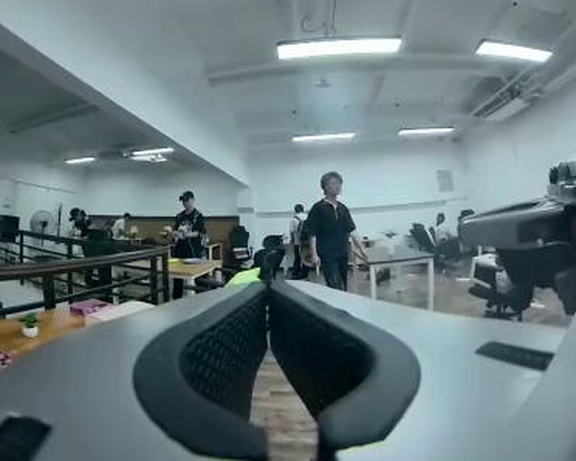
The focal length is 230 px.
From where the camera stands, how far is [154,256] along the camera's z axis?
2.044 meters

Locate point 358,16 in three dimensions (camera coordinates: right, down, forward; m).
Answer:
(0.968, -2.544, 2.049)

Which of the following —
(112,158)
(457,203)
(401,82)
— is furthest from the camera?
(457,203)

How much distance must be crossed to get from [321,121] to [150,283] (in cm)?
444.5

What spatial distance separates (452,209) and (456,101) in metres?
2.690

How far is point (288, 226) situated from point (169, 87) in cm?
407.1

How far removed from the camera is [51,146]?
156.71 inches

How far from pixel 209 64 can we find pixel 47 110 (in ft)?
11.753

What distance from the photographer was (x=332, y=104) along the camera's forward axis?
13.279 feet

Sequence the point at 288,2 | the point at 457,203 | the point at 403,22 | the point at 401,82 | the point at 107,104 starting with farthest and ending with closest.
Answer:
the point at 457,203
the point at 401,82
the point at 403,22
the point at 288,2
the point at 107,104

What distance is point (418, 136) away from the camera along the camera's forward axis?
17.479 ft

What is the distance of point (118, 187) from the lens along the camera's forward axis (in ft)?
16.453

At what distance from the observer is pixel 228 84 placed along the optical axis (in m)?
2.990

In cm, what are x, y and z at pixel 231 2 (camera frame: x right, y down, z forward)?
(-57.5, -244.5, 169.6)

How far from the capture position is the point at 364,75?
3.153 m

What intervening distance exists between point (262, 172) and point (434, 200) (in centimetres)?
437.1

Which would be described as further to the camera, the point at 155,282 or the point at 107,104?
the point at 155,282

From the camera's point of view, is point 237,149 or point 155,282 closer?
point 155,282

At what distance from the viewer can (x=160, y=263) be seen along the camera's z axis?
2359mm

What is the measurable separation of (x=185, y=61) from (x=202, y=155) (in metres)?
1.287

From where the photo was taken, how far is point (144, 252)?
6.247 feet

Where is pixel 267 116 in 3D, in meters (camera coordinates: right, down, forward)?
(-0.408, -2.339, 4.405)

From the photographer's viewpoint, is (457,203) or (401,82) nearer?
(401,82)
